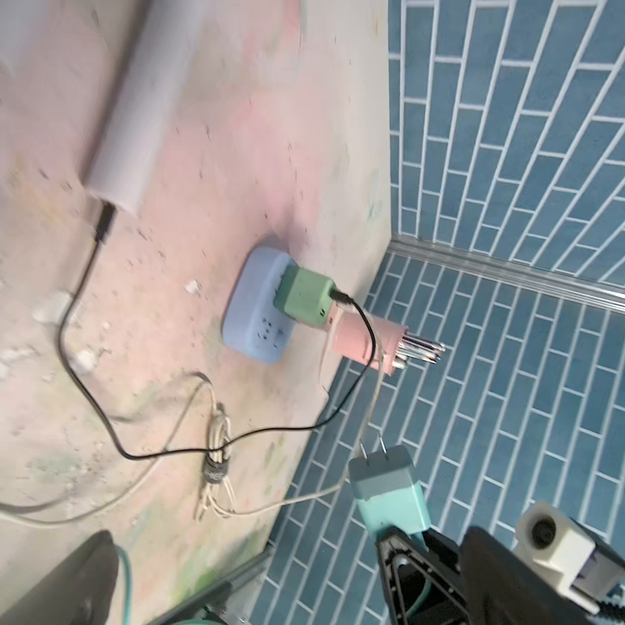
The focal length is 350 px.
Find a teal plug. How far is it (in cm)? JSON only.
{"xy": [384, 480], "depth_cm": 21.8}
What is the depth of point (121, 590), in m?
0.311
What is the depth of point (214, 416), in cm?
35.3
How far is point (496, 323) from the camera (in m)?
0.737
